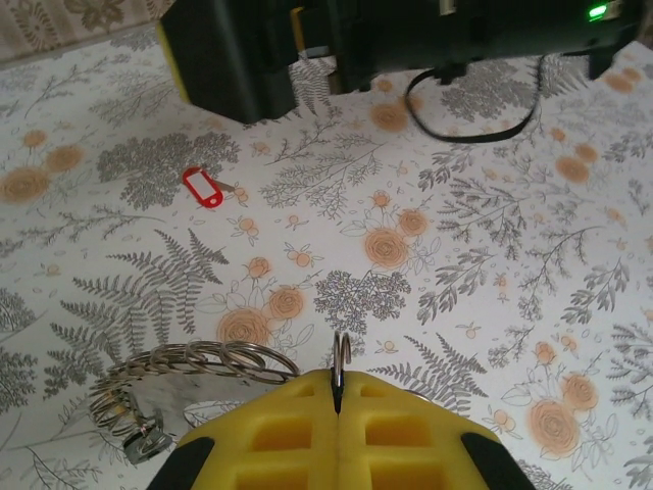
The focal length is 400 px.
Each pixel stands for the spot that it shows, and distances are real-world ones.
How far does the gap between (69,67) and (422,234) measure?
41.4 centimetres

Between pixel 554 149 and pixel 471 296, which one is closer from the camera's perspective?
pixel 471 296

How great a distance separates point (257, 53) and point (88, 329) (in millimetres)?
245

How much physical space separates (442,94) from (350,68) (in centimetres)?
35.1

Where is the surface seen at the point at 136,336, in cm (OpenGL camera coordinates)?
(-14.6, -6.8, -29.7)

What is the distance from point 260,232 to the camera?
0.357 m

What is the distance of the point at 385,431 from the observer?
0.238 ft

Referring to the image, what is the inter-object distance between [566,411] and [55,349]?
1.287 feet

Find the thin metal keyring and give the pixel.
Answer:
[340,357]

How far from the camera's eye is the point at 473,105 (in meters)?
0.488

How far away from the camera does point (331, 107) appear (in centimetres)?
45.0

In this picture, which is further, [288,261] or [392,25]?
[288,261]

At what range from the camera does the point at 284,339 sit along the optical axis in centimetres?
31.2

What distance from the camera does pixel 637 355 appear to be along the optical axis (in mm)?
347

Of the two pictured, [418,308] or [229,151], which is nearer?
[418,308]

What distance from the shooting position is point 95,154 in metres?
0.374

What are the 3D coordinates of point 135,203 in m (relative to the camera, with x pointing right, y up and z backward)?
(-0.174, 0.037, -0.353)

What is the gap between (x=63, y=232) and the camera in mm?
330
